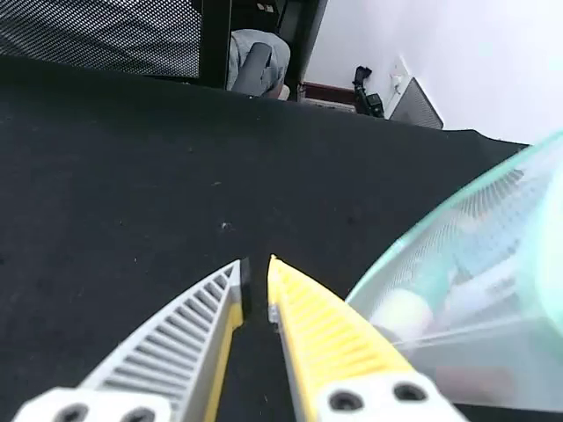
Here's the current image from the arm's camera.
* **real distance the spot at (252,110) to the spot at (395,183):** 0.174 m.
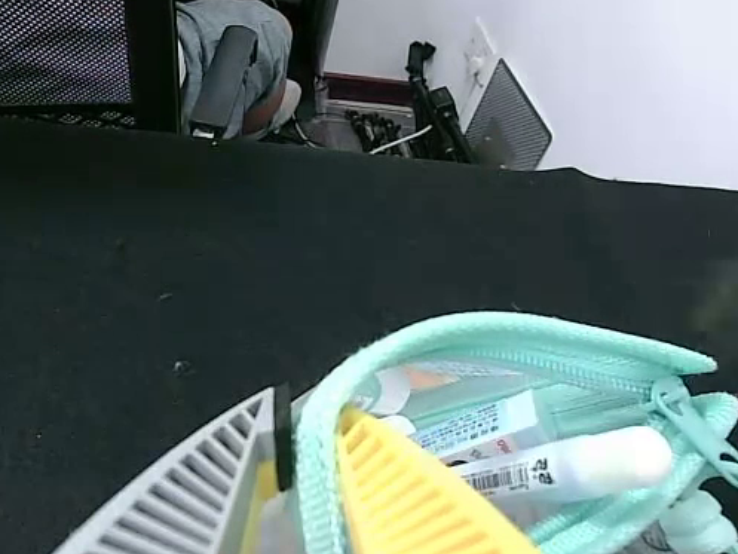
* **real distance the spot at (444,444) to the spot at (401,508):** 0.050 m.
